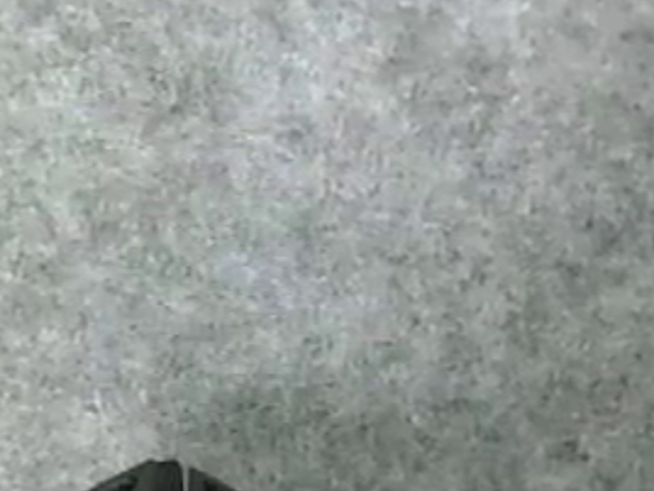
Operator: What's the distance from my viewpoint to the spot at pixel 616,382 in m?
Robot: The camera depth at the spot at pixel 616,382 is 0.138 metres.
Operator: What is the distance between the camera and the spot at pixel 499,25 in m?
Robot: Measured from the camera, the spot at pixel 499,25 is 0.146 metres away.
Operator: How far away does the spot at pixel 479,235 sit from the point where this was shot in m?
Robot: The spot at pixel 479,235 is at a depth of 0.141 metres.
